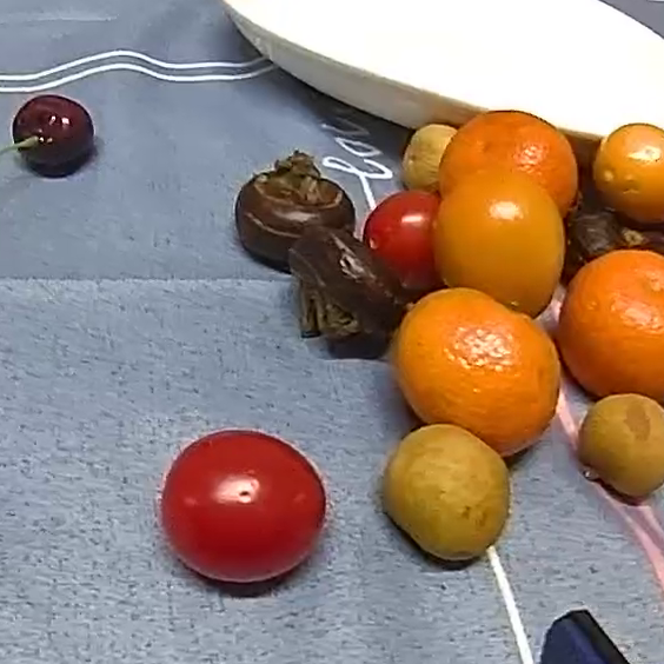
Toward the empty white oval plate at column 487, row 34, the lone cherry must move in the image in this vertical direction: up.
The photo shows the red cherry tomato at column 243, row 508, relative to the lone cherry, on the right.
In this picture, the lone cherry is positioned, with respect to the empty white oval plate at column 487, row 34, to the left.
The vertical direction in the picture that takes the red cherry tomato at column 243, row 508 to the lone cherry is up.
Pushing the red cherry tomato at column 243, row 508 to the lone cherry moves it, in depth from the camera, farther
